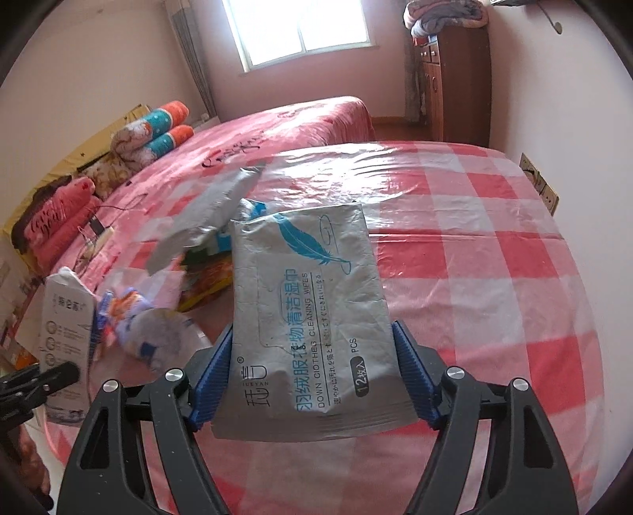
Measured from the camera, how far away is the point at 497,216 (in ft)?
0.622

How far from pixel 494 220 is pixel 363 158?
0.632ft

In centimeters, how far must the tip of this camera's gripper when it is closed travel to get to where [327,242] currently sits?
4.8

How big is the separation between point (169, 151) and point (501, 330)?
2.116 metres

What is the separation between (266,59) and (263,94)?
456mm

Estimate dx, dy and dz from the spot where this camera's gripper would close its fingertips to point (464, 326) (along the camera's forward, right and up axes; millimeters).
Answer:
(6, 94, -5)

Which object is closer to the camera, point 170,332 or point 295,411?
point 295,411

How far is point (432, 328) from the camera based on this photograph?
141 mm

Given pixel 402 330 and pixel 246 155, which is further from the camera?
pixel 246 155

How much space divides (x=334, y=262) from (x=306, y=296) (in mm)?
26

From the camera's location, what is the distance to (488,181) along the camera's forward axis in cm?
22.8

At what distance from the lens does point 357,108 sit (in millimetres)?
1161

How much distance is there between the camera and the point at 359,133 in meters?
1.155

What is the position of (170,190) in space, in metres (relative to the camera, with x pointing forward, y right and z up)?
(0.415, -0.301, 0.146)

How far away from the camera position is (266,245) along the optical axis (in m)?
0.125

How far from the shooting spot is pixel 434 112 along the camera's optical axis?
127.9 centimetres

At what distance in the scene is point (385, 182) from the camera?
0.854 feet

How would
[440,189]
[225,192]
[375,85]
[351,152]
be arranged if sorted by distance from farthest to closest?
1. [375,85]
2. [351,152]
3. [440,189]
4. [225,192]

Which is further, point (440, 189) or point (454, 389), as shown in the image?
point (440, 189)

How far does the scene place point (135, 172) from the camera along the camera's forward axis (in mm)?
1376

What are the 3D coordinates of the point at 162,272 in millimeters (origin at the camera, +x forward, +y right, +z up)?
(244, -184, -12)

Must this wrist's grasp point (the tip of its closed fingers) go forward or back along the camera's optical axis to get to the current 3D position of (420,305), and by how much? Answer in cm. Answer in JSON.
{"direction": "forward", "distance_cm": 2.5}

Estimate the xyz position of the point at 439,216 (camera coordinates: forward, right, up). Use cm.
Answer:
(20.6, 11.3, 4.3)

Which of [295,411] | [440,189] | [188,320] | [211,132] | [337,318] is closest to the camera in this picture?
[295,411]

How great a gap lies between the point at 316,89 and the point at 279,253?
100.49 inches

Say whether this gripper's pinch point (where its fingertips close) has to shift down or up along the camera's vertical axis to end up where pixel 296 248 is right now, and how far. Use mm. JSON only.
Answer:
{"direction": "up", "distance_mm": 44}

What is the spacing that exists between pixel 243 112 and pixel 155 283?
280.2 centimetres
